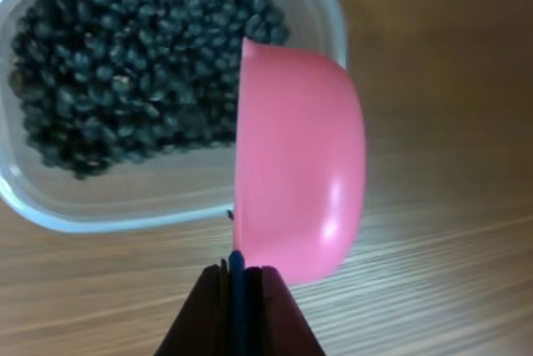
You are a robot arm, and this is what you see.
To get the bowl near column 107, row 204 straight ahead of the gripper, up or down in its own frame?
Down

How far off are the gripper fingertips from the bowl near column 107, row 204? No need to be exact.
Around 132 mm

